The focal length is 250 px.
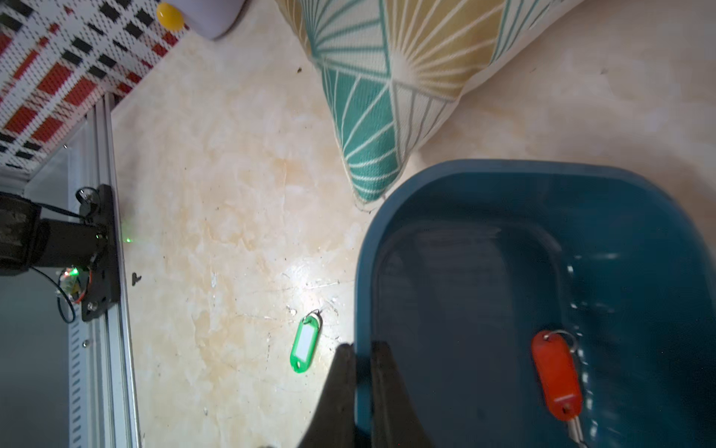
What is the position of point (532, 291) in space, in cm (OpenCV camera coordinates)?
(11.4, 4.4, 16.6)

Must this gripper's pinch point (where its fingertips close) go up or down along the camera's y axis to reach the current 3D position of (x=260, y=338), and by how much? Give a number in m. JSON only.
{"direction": "down", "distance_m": 0.063}

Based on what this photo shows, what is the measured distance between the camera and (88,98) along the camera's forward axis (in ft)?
1.647

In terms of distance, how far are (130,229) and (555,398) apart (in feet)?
1.751

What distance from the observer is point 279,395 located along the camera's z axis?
9.41 inches

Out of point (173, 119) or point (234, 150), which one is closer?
point (234, 150)

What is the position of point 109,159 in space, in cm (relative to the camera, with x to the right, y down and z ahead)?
(-45.3, -10.1, 45.1)

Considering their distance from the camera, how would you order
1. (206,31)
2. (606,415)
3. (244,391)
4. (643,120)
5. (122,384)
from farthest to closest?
1. (206,31)
2. (122,384)
3. (244,391)
4. (643,120)
5. (606,415)

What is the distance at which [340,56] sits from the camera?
14.9 cm

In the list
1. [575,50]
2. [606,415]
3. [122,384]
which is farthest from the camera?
[122,384]

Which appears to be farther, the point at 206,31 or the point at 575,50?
the point at 206,31

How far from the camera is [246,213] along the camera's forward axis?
0.992 feet

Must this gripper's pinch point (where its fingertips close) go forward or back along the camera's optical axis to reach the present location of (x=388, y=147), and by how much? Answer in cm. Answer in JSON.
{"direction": "forward", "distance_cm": 6.0}

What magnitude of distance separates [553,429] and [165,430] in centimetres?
37.4

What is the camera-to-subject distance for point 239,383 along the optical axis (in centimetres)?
25.8

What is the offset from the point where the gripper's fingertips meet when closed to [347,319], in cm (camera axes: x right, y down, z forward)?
(-1.2, 3.4, 13.4)

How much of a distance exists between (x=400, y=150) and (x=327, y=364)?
186 mm

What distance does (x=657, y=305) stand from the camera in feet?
0.419

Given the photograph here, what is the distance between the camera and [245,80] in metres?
0.356

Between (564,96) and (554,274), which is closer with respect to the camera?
(554,274)

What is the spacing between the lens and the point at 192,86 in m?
0.403

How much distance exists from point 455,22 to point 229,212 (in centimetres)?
29.4

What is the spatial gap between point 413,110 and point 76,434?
0.545 meters

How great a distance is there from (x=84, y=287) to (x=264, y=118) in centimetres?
35.7

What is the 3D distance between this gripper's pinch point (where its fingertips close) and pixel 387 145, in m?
0.112

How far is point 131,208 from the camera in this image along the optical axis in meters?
0.396

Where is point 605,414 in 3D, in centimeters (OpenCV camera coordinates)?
(14.2, 10.6, 14.5)
